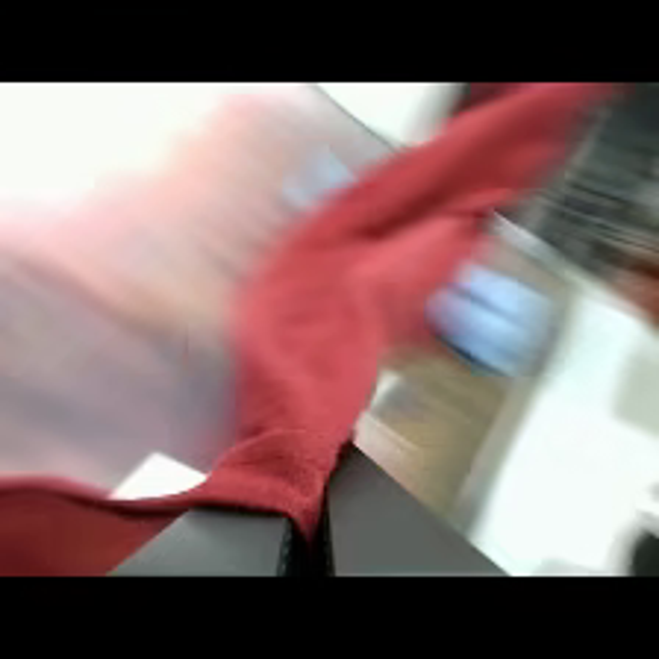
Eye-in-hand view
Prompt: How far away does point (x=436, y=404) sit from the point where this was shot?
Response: ~856 mm

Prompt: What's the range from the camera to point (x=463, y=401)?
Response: ~873 mm

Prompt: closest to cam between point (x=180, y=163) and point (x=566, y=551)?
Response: point (x=566, y=551)

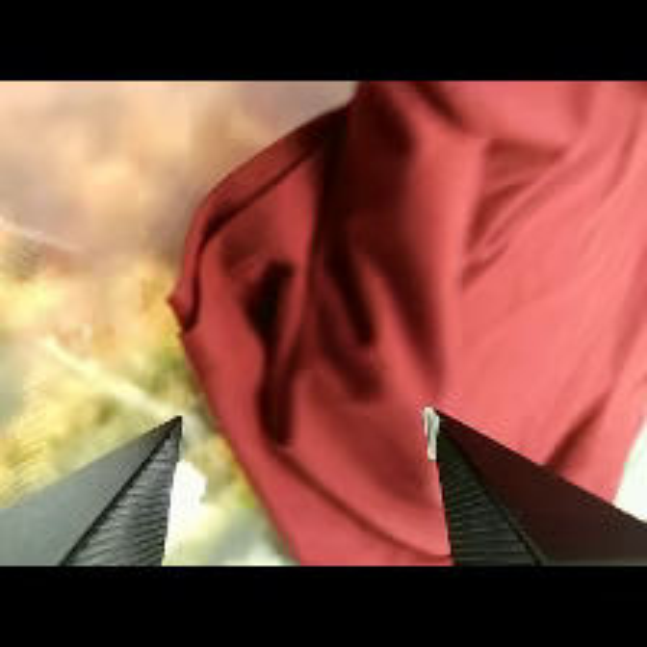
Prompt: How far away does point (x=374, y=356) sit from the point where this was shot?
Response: ~284 mm

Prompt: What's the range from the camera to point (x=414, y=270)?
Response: ~284 mm

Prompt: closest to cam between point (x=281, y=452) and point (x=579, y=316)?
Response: point (x=281, y=452)

